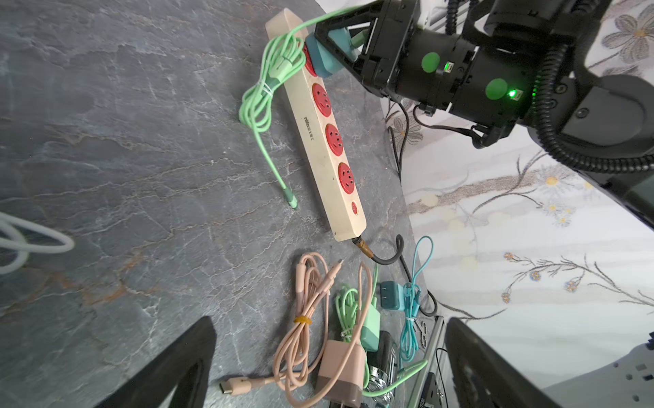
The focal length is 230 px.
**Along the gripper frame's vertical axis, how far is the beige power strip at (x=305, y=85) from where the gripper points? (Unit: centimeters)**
up: 8.1

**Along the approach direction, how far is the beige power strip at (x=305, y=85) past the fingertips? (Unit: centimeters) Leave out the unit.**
20.9

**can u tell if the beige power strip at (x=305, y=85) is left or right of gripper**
left

